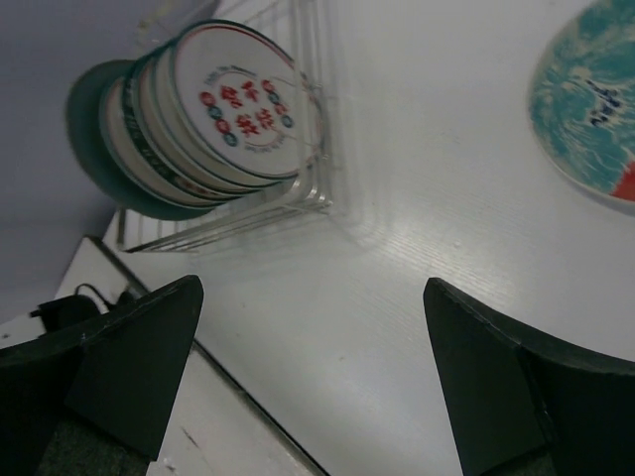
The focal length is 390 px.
(1) Going by the picture, should the teal plate @ (x=93, y=158) be shifted right or left to make it more off-centre?
Solution: left
(2) Which direction, left or right, would you tug the top floral plate @ (x=582, y=86) to get it farther from the middle of the image?
Solution: right
